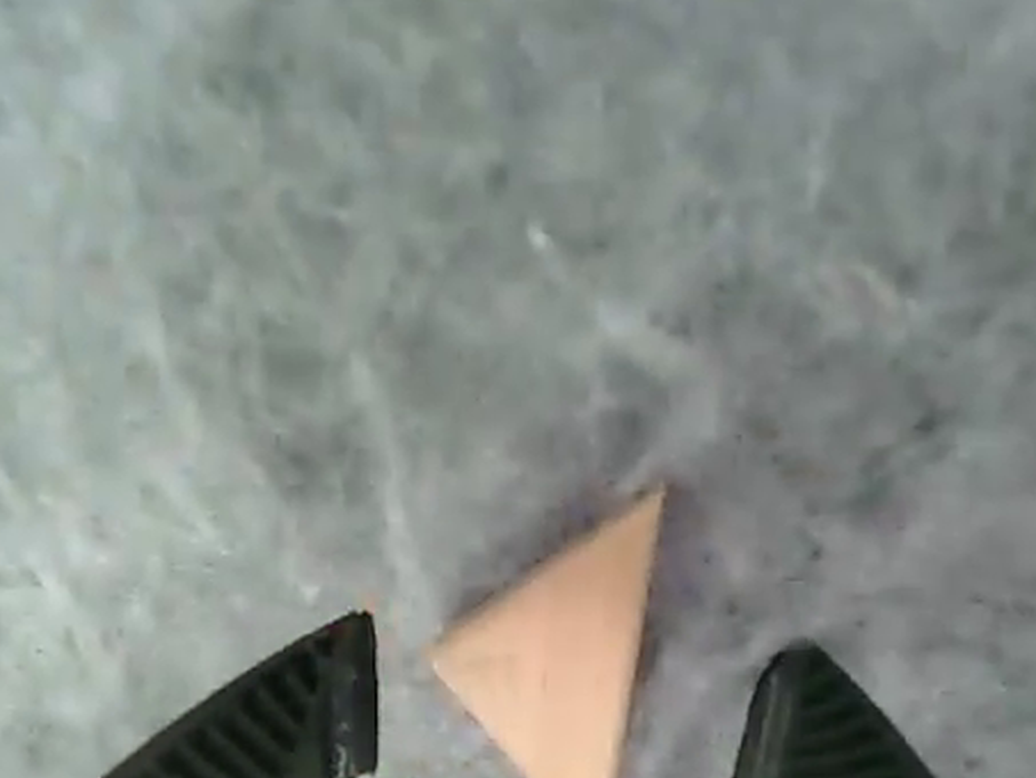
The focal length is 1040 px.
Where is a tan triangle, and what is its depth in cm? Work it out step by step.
Position in the image: (563, 655)
Edges: (437, 643), (635, 675)
Size in pixels = √((635 - 437)² + (675 - 643)²) = 201 px
Real size ≈ 2.5 cm
Distance from the camera = focal length × real size / size in pixels = 1040 × 2.5 / 201 = 12.9 cm
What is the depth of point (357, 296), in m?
0.125
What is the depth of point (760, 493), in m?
0.120
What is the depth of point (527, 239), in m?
0.118
